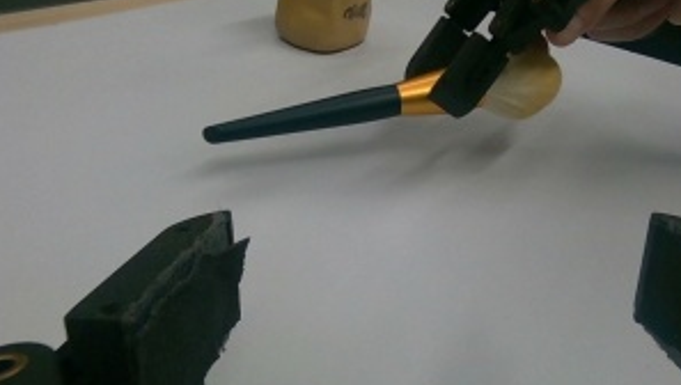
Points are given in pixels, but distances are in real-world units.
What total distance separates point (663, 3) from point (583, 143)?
111 mm

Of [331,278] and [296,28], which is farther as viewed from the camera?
[296,28]

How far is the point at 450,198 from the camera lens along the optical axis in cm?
27.3

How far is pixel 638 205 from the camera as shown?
0.286 m

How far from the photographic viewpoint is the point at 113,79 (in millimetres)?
345

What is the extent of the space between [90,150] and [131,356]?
242 mm

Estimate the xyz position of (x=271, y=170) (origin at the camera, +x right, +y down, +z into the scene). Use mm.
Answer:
(-37, -12, 278)

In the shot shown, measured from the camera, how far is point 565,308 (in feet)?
0.703

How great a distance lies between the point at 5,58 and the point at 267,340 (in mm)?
289

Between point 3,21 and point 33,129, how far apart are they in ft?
0.699

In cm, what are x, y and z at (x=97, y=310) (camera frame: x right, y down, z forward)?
(-3.0, 1.5, 6.5)

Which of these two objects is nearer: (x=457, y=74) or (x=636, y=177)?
(x=457, y=74)

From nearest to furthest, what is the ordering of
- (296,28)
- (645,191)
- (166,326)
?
1. (166,326)
2. (645,191)
3. (296,28)

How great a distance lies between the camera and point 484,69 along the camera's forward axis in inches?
9.49

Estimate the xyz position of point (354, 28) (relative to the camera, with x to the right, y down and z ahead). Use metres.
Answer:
(0.013, -0.136, 0.419)

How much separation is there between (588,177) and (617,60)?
266 millimetres

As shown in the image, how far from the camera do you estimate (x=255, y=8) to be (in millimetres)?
490

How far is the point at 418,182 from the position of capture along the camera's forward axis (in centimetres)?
28.3

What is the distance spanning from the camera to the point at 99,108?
31.3 cm

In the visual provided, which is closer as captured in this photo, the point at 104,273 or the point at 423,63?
the point at 104,273

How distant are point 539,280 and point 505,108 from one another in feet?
0.323

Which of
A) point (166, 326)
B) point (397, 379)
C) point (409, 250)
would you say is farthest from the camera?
point (409, 250)

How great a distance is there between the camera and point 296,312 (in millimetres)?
202
